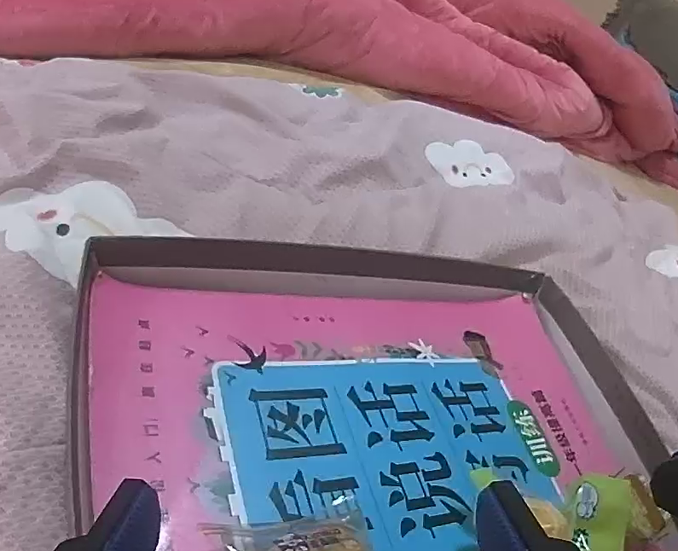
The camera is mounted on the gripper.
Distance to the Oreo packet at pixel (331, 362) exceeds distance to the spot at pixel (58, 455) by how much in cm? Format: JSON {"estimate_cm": null}
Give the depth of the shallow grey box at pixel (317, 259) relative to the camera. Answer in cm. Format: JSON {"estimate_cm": 29.5}
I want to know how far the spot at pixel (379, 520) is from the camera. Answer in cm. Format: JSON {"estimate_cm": 20.4}
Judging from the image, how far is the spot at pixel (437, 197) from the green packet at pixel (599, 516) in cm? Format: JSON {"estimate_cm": 28.1}
